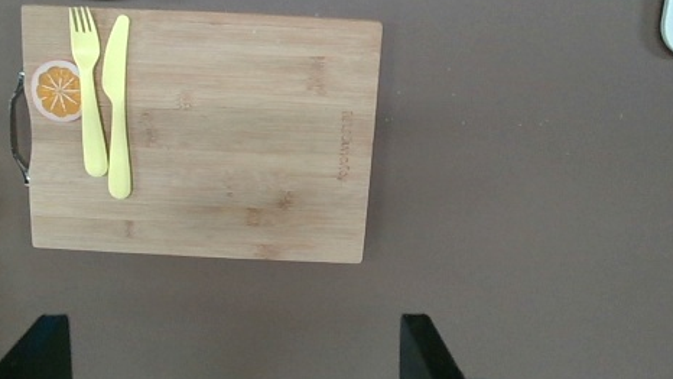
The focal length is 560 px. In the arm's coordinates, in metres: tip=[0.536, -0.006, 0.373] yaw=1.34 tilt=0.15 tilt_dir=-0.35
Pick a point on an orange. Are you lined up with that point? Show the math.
Orange: at (54, 90)
Going straight down, the gripper lands at: (267, 88)
Gap right in the picture ≈ -0.197 m
Gap up in the picture ≈ 0.004 m
Picture right, in the arm's axes = (cos(yaw), sin(yaw)) = (cos(1.34), sin(1.34)) = (0.229, 0.973)
Picture up, in the arm's axes = (-sin(yaw), cos(yaw)) = (-0.973, 0.229)
Move = gap right * picture right + gap up * picture up = -0.197 * (0.229, 0.973) + 0.004 * (-0.973, 0.229) = (-0.049, -0.191) m
Goal = tip + move = (0.536, -0.006) + (-0.049, -0.191) = (0.487, -0.197) m
Distance to move = sqrt((-0.049)^2 + (-0.191)^2) = 0.197 m
Lined up (within 0.02 m)? 0.197 >= 0.02, so no
